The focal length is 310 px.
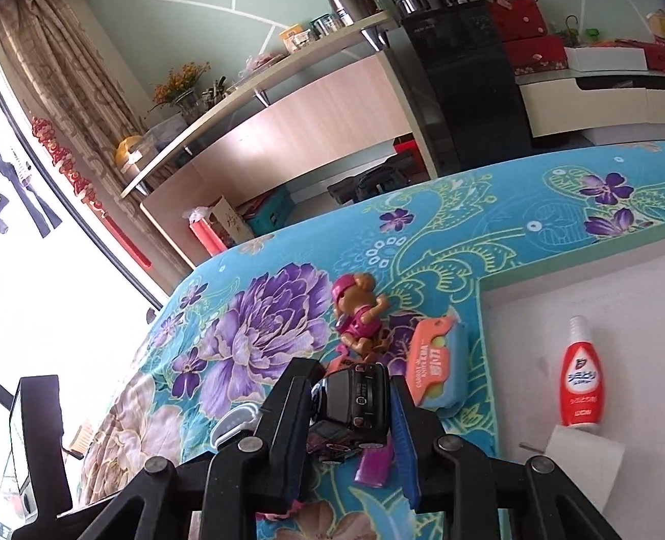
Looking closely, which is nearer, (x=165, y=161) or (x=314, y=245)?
(x=314, y=245)

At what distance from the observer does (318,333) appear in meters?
0.288

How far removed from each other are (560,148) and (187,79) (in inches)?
73.64

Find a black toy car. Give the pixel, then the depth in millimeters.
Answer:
[354, 406], 101 millimeters

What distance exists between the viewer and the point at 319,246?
0.402 metres

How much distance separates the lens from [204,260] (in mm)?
1537

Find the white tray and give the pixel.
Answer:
(653, 332)

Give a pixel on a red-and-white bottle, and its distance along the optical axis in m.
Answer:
(582, 373), 0.122 m

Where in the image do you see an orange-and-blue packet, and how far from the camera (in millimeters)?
(436, 368), 183 millimeters

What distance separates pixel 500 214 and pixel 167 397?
0.433 meters

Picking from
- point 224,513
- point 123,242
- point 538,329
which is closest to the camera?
point 224,513

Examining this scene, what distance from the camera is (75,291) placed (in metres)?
1.260

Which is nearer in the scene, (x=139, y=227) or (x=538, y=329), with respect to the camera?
(x=538, y=329)

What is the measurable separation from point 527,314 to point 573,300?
38 millimetres

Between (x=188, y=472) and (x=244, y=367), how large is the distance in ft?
0.810

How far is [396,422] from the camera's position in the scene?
90 mm

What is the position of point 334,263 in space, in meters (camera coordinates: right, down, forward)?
(0.002, -0.008, 0.358)

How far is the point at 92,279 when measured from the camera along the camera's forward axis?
134.4 cm

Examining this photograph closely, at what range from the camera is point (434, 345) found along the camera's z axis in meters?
0.200

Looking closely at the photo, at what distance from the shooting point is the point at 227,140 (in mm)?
1478

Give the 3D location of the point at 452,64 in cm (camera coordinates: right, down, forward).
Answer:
(41.6, -75.6, 89.2)
